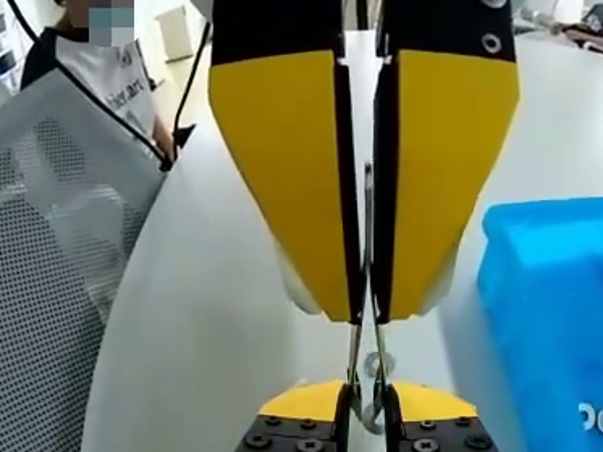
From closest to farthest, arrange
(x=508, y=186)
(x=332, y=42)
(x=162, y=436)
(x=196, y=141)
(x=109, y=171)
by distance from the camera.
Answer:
(x=332, y=42), (x=162, y=436), (x=508, y=186), (x=109, y=171), (x=196, y=141)

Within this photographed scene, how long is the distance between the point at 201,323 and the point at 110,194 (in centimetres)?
15.3

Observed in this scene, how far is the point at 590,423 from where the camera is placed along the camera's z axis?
3.97 inches

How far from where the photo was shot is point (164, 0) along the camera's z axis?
3194 mm

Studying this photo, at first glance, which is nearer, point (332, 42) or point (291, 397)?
point (332, 42)

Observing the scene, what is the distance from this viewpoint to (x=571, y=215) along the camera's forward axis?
0.148 metres

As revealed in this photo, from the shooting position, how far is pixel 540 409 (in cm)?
10.1

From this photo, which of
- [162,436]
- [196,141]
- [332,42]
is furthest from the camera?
[196,141]

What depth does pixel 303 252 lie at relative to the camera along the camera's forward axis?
57 mm

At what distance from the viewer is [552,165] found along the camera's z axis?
0.824 feet

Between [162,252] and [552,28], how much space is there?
2.545 meters

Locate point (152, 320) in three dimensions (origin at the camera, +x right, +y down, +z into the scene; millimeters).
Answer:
(-99, 59, 202)

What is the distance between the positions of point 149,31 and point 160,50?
0.344 metres

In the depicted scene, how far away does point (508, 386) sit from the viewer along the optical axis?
13.4 centimetres

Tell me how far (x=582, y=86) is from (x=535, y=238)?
469 mm

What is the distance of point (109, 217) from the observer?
260mm

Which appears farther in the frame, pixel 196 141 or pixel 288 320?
pixel 196 141

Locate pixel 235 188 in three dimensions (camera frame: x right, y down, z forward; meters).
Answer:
(-0.057, -0.032, 0.287)

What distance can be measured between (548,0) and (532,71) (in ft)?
10.675

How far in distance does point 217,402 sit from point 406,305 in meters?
0.142

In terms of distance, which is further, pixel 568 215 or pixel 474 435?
pixel 568 215

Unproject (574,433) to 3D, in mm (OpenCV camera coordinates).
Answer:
(91, 75, 74)

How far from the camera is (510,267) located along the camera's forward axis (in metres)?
0.133
